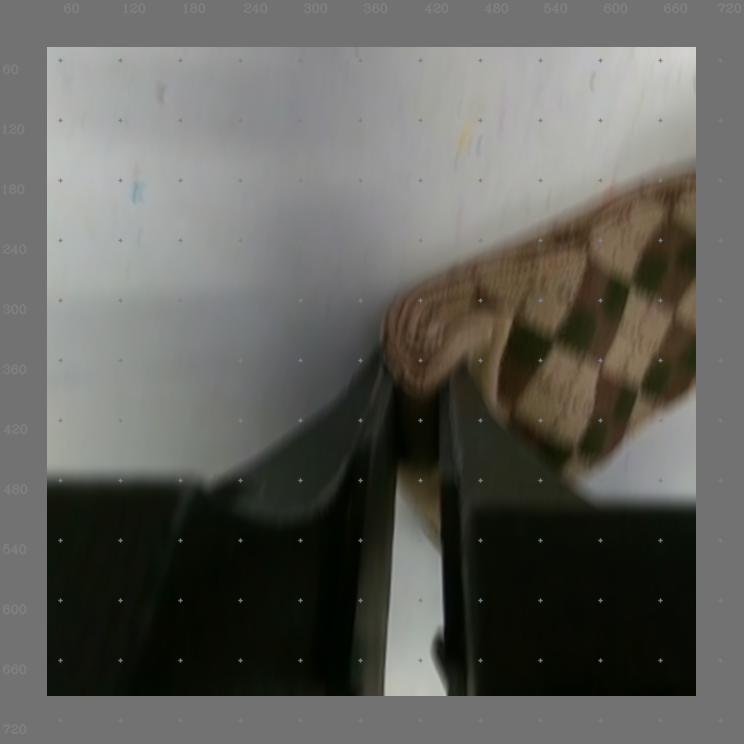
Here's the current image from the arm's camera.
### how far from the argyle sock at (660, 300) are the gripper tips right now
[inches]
About 3 inches.

